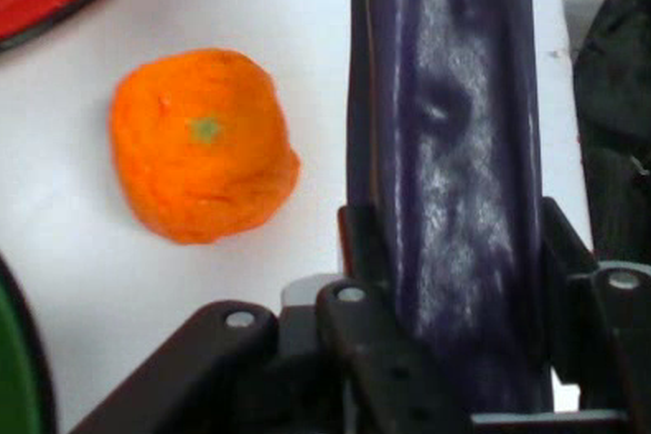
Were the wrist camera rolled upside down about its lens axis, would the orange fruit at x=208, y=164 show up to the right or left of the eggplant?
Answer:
right
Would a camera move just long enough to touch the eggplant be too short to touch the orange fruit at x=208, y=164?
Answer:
yes
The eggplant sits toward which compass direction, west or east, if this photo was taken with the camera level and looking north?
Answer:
east
